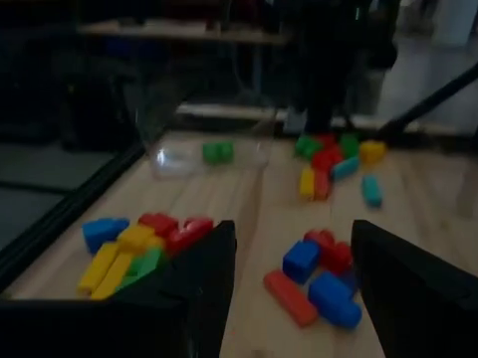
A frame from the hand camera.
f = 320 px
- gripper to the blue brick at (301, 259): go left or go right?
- Right
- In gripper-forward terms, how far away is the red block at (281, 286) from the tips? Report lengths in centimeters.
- 21.9 cm
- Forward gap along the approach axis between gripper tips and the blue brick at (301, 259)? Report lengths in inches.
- 9.5 in
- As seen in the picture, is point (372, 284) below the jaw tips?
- Yes
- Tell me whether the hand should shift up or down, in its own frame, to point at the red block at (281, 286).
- Down
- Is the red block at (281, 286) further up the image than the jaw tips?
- No
